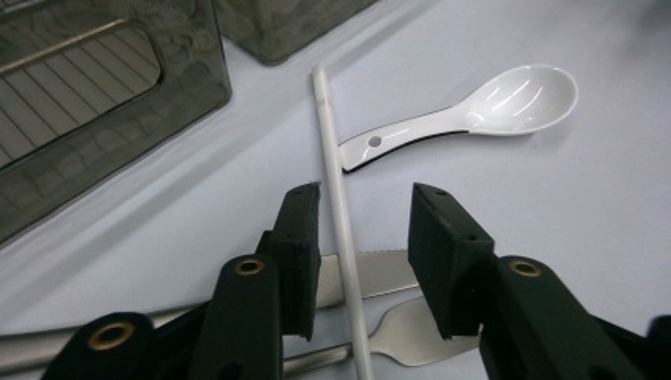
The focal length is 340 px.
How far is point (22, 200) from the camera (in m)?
0.135
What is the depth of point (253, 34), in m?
0.194
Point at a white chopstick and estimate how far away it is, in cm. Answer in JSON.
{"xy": [320, 79], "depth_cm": 20.4}
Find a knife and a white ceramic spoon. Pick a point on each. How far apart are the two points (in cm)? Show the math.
Knife: pixel (29, 349), depth ~ 12.3 cm
White ceramic spoon: pixel (523, 102), depth ~ 19.1 cm
Offset across the image ~ 24.0 cm
Depth offset = 19.1 - 12.3 = 6.8 cm
Distance = sqrt(offset across the image**2 + depth offset**2) = sqrt(24.0**2 + 6.8**2) = 24.9 cm
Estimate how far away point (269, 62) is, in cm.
20.5
